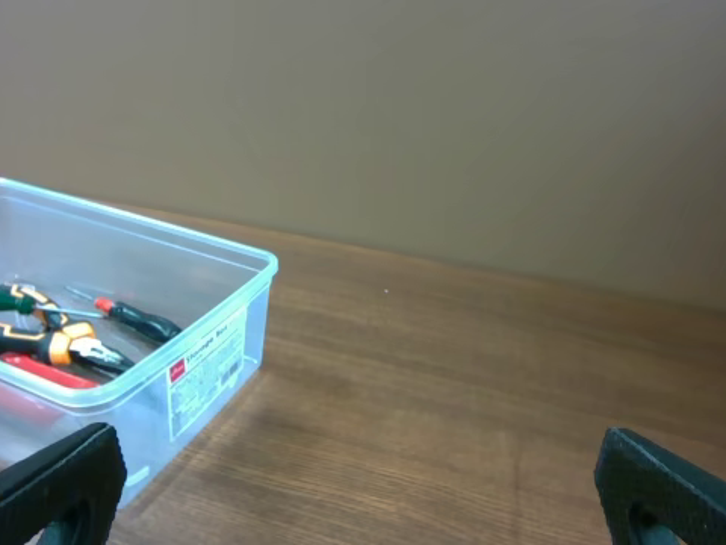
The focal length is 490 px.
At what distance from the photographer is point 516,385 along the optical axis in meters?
0.427

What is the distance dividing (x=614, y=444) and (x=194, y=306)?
0.383 m

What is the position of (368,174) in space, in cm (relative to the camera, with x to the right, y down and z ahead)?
(0.7, -12.1, 61.1)

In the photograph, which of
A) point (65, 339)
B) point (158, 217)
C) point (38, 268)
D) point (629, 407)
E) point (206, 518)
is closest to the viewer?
point (206, 518)

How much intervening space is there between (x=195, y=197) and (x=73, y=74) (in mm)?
217

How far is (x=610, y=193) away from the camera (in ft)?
1.848

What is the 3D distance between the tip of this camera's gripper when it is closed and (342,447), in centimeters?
26.6

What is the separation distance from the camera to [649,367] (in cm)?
47.3

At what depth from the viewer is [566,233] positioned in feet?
1.950

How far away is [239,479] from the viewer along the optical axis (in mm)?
312

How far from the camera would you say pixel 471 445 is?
1.180ft

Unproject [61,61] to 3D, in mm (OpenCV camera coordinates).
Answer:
(-390, -273, 625)

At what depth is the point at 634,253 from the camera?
0.589 meters

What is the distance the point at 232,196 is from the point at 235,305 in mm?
380

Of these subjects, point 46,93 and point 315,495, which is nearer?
point 315,495

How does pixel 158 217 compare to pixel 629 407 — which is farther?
pixel 158 217

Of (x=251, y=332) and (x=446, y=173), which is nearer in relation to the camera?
(x=251, y=332)

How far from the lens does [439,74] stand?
0.543m

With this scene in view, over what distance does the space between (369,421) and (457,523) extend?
0.097 meters

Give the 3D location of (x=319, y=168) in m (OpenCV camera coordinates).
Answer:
(-0.054, -0.131, 0.620)

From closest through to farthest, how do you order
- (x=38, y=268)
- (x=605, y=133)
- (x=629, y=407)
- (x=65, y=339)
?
(x=65, y=339)
(x=629, y=407)
(x=38, y=268)
(x=605, y=133)

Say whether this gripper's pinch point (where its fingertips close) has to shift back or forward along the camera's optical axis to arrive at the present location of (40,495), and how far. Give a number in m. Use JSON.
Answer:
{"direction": "back", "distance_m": 0.024}

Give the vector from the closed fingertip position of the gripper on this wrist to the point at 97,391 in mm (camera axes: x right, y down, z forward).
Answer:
(-125, 21, 135)

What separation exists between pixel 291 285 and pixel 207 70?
286mm

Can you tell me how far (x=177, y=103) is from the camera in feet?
2.030

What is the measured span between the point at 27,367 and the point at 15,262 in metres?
0.178

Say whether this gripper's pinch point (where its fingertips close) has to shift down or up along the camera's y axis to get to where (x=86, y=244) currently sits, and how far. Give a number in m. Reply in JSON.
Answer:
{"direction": "up", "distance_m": 0.060}
